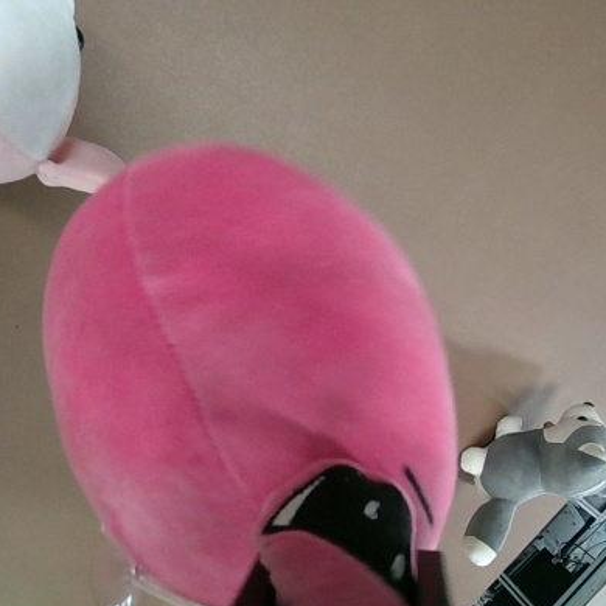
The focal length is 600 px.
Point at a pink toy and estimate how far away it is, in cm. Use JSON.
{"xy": [250, 376], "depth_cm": 16.2}
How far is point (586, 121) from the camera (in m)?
0.642
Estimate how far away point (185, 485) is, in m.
0.162
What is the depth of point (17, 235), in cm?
39.0
